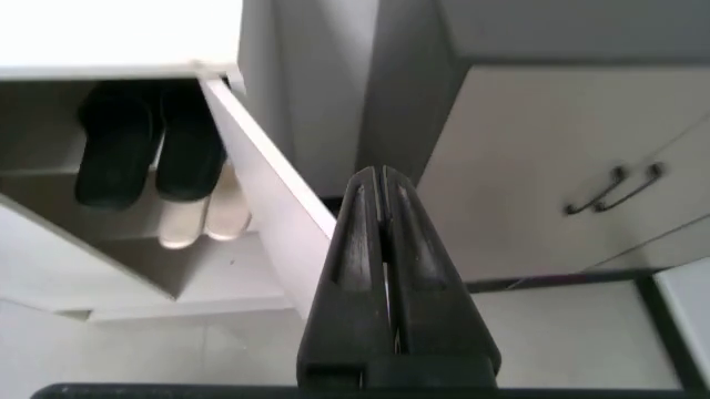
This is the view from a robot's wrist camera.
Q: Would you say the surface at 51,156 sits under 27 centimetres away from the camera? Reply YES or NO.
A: NO
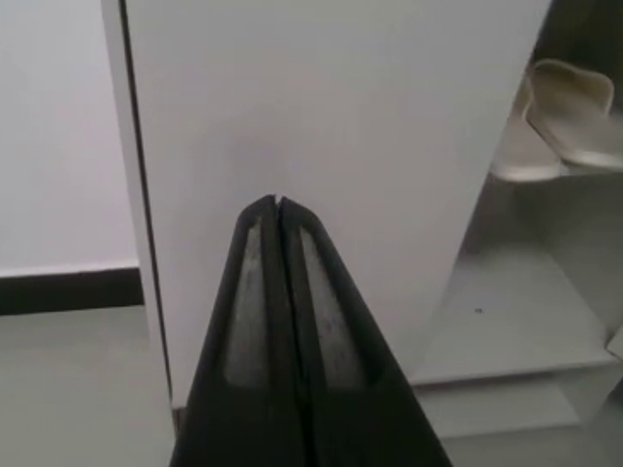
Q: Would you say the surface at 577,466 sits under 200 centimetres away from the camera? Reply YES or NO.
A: YES
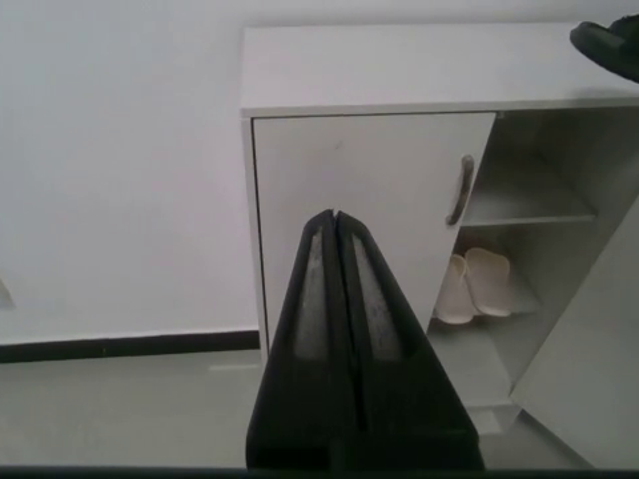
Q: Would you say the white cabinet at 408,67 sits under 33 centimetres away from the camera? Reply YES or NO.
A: NO
